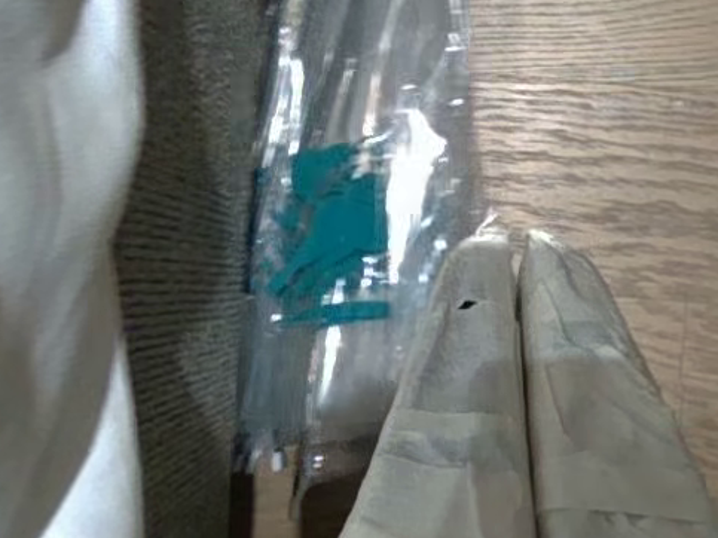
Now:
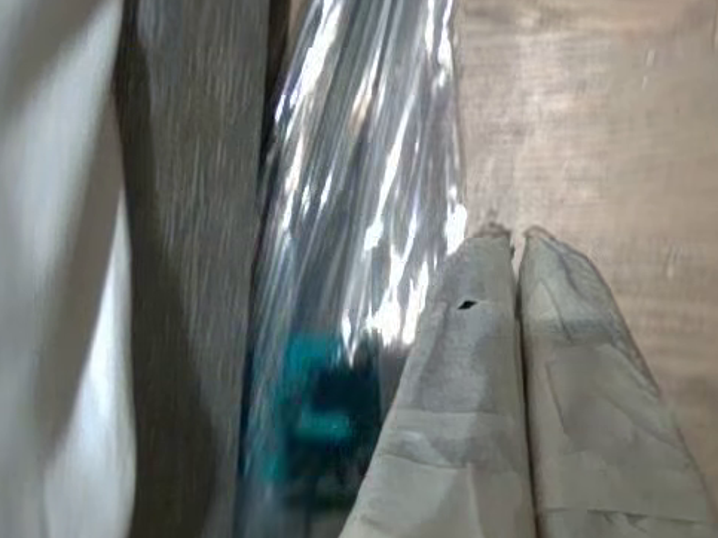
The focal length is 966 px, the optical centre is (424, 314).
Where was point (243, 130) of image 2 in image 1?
out of view
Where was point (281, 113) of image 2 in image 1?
out of view
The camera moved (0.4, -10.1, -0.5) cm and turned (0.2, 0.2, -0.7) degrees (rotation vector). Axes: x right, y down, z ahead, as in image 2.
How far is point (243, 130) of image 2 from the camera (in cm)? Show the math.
Match in image 1: out of view, so can't triangulate
Depth by eye ≈ 44.4 cm
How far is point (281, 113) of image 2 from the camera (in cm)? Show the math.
Match in image 1: out of view, so can't triangulate
Depth by eye ≈ 58.1 cm
